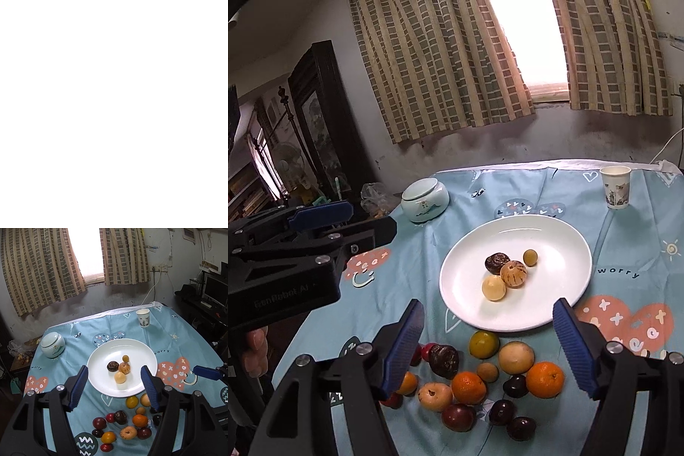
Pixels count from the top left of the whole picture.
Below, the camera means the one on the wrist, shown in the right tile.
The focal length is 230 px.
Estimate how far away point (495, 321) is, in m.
0.326
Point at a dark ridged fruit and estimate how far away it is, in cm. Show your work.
Location: (496, 263)
Opposite edges: (489, 271), (503, 253)
Size in pixels = √((503 - 489)² + (271 - 253)²) = 23 px
True size ≈ 4.0 cm
Distance = focal length × true size / size in pixels = 230 × 4.0 / 23 = 40.0 cm
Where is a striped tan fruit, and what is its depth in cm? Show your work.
Location: (513, 274)
Opposite edges: (506, 263), (521, 285)
Size in pixels = √((521 - 506)² + (285 - 263)²) = 27 px
True size ≈ 4.3 cm
Distance = focal length × true size / size in pixels = 230 × 4.3 / 27 = 36.6 cm
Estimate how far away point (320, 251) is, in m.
0.087
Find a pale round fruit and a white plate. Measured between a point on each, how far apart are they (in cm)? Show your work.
Pale round fruit: pixel (493, 288), depth ≈ 34.2 cm
White plate: pixel (552, 238), depth ≈ 41.7 cm
Gap across the image ≈ 13.4 cm
Depth gap = 41.7 - 34.2 = 7.5 cm
Distance = √(gap across the image² + depth gap²) = √(13.4² + 7.5²) = 15.4 cm
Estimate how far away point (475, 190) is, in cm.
66.4
